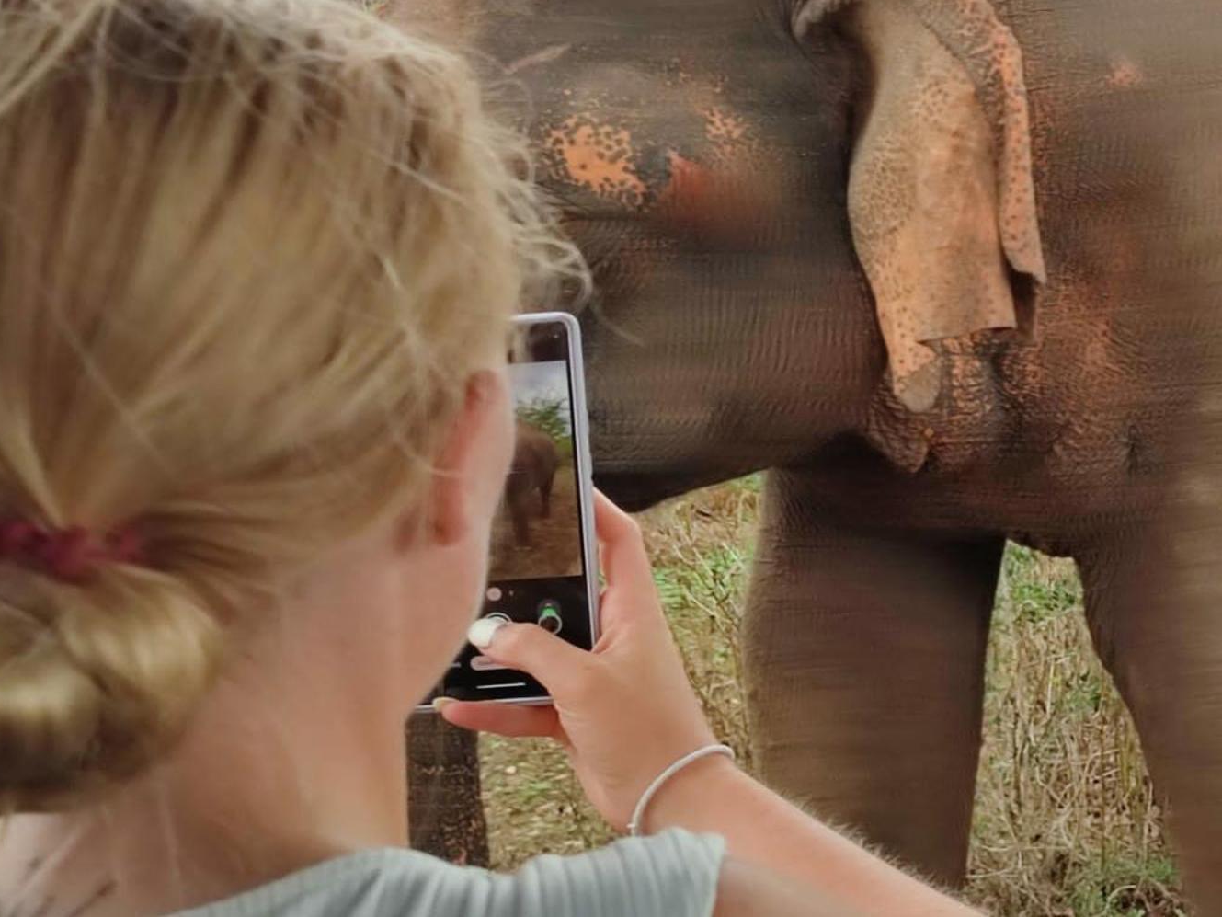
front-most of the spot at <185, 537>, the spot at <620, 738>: spot at <185, 537>
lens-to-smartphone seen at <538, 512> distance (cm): 119.8
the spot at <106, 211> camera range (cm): 89.7
